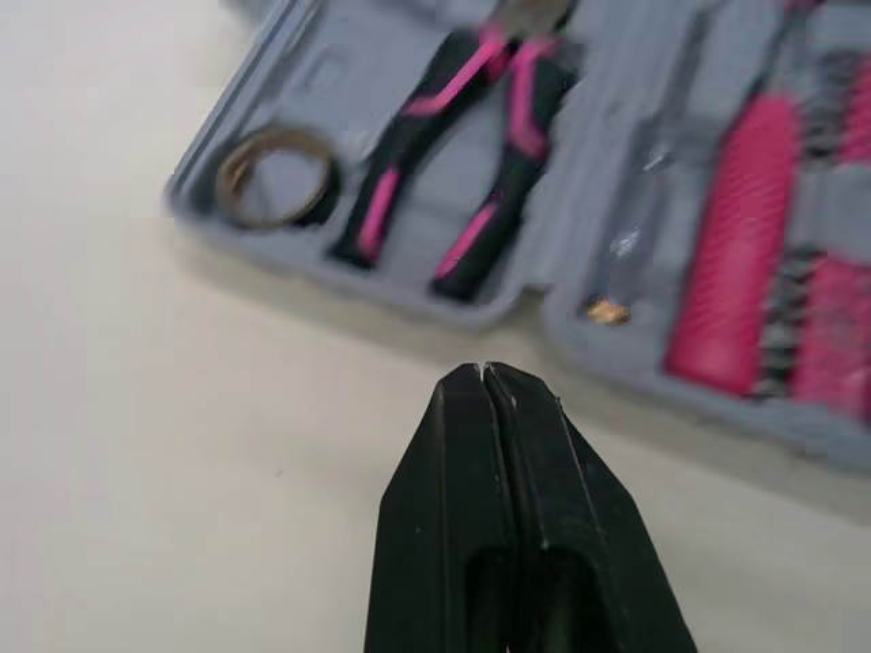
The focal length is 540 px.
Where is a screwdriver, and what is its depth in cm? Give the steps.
Location: (715, 353)
Edges: (714, 181), (791, 201)
Size in pixels = sqrt((791 - 714)^2 + (201 - 181)^2) = 80 px
Actual size ≈ 2.4 cm
Distance = focal length * actual size / size in pixels = 540 * 2.4 / 80 = 16.2 cm
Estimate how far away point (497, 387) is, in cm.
8.0
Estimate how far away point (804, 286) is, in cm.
15.7
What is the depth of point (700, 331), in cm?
15.3
